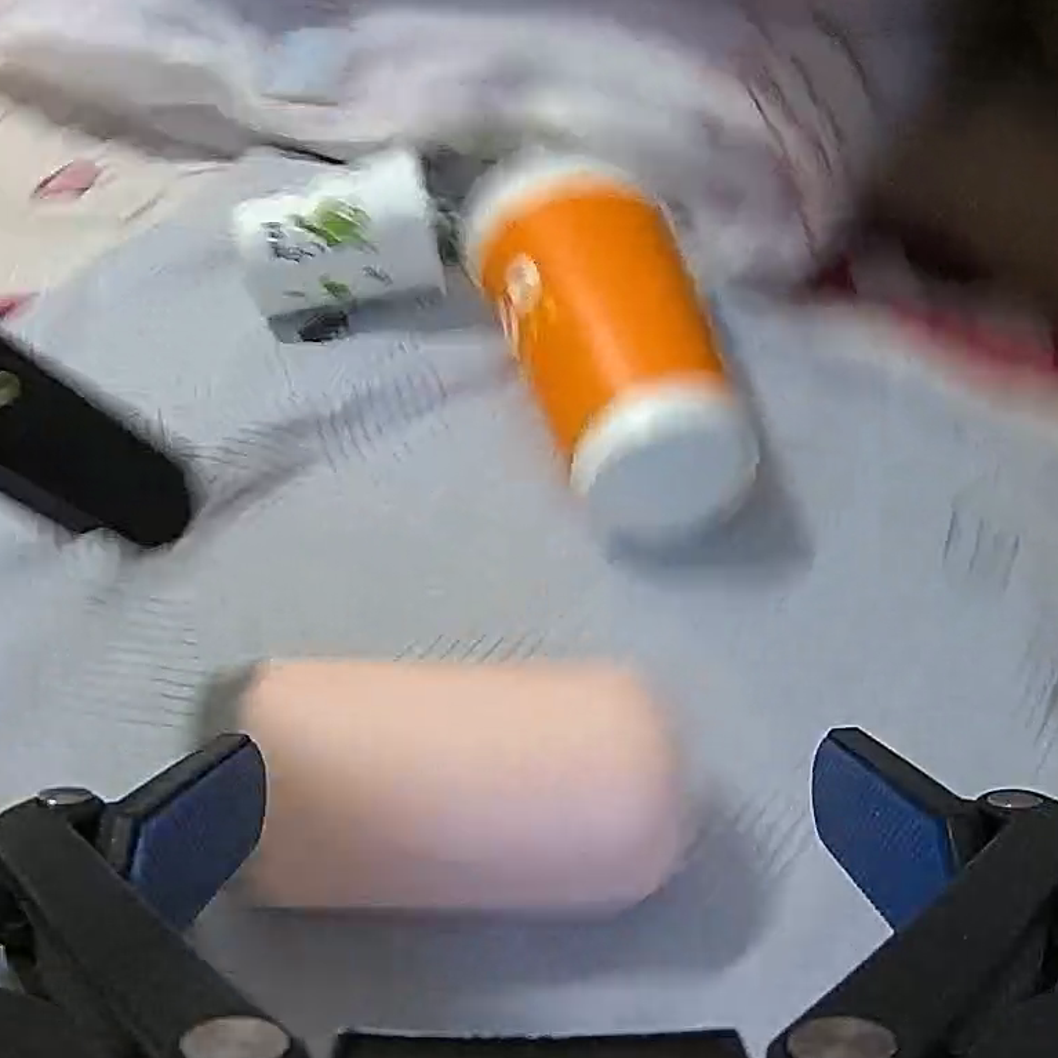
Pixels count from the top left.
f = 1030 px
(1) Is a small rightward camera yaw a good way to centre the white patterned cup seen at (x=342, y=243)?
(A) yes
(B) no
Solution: B
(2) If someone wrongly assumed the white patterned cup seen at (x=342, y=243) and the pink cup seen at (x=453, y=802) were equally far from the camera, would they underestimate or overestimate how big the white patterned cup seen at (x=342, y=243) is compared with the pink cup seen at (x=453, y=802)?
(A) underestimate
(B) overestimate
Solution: A
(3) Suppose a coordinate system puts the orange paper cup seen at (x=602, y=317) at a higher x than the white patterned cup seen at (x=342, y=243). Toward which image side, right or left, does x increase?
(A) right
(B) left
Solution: A
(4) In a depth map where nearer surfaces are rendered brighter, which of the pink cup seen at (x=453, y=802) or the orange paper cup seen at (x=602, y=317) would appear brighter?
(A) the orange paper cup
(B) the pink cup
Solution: B
